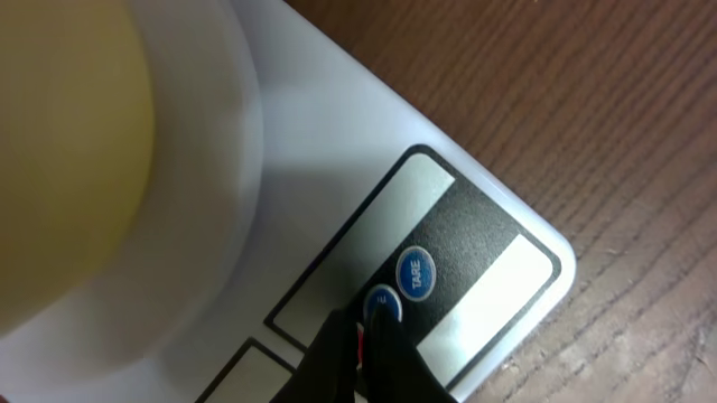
> Could you work out the distance between pixel (230, 297) and pixel (39, 382)? I need it in centimeters. No need to be exact.
6 cm
> Between pixel (546, 95) and pixel (217, 58), how far is it? I need it in centimeters. No need to be exact.
10 cm
> Depth to pixel (98, 384), please. I need it in centimeters. No need to be exact.
11 cm
